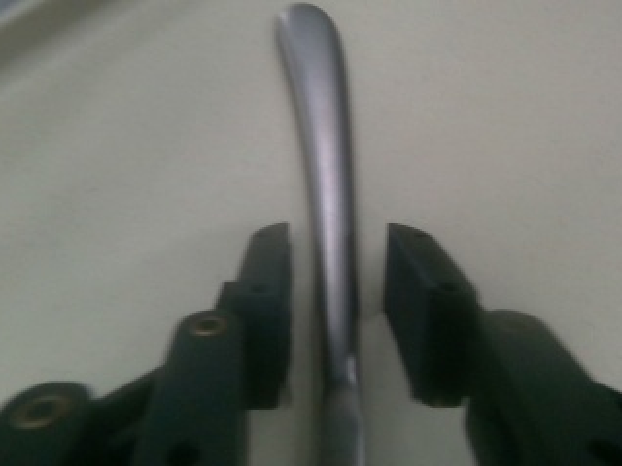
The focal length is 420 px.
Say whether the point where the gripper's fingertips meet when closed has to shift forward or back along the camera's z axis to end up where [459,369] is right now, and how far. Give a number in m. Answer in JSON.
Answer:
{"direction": "back", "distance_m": 0.040}

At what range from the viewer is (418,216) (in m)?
0.123

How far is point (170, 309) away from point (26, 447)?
0.203 ft

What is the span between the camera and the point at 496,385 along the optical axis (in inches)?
2.40

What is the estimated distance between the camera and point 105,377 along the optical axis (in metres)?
0.106

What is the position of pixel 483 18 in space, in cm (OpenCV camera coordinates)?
(5.6, -7.0, 13.8)

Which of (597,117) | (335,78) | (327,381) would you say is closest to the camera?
(327,381)

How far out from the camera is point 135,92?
11.9 cm

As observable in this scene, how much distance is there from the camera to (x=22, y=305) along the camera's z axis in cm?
10.6

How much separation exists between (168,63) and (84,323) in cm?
7.7

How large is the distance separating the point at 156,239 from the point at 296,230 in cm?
3.8

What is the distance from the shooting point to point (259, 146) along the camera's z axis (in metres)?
0.121

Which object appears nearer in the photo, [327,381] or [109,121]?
[327,381]

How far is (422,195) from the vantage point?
124 millimetres

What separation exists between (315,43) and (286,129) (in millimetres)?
24

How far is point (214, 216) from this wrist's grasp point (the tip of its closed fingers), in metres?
0.035

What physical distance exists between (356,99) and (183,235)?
65 mm

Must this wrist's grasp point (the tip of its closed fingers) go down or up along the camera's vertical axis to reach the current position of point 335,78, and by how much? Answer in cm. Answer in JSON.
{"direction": "up", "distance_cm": 5.0}

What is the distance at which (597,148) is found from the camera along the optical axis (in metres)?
0.134

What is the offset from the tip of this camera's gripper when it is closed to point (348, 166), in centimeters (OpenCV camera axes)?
(0.4, -2.6, 0.2)

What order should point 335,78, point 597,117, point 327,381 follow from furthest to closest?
point 597,117, point 335,78, point 327,381

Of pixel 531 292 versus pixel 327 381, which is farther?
pixel 531 292

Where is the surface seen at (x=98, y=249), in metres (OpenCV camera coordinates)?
(-0.057, 0.004, 0.111)

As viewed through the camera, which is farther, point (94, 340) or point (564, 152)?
point (564, 152)

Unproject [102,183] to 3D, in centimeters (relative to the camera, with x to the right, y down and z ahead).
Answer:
(-5.7, -1.4, 11.4)

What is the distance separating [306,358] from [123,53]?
3.93 inches

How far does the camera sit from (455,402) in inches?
2.97
